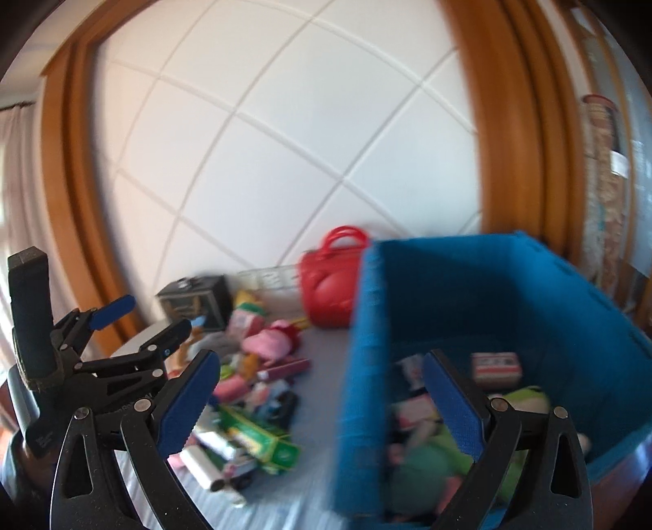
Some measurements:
depth of the point at (307, 352)
Give it in millimetres. Roughly is fine. Just the number.
Answer:
697
Check if the point at (311, 84) is closer to camera than the point at (141, 328). Return a boolean.
Answer:
true
When you look at this photo, can you tell me which of the two, the point at (457, 398) or the point at (331, 184), is positioned farther away from the camera that took it?
Answer:
point at (331, 184)
Any idea how far the point at (289, 294) is from the point at (311, 84), in millimetres? Roughly is fine. Just the number.
Answer:
718
